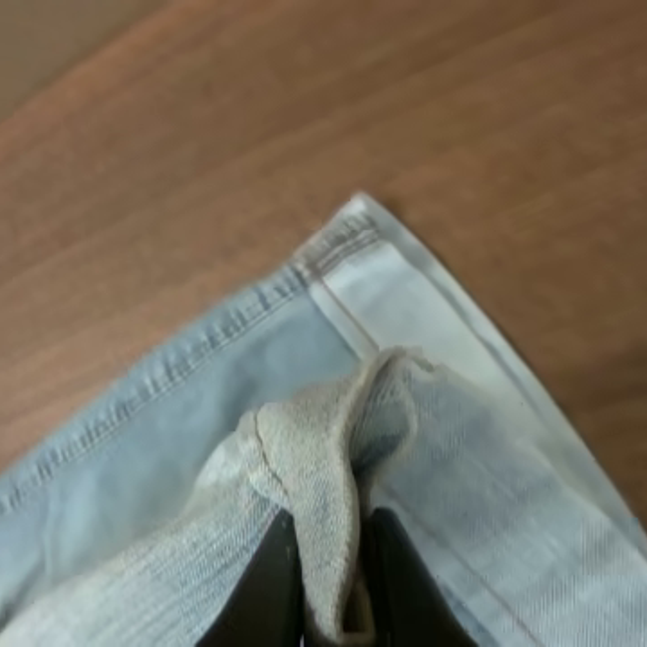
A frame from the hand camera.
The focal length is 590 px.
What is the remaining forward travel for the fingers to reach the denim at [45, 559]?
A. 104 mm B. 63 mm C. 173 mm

A. 104 mm

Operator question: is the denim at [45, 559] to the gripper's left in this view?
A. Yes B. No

A. Yes

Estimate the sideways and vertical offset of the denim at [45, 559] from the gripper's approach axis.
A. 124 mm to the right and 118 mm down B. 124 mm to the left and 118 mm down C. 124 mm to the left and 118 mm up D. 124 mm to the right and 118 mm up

B. 124 mm to the left and 118 mm down

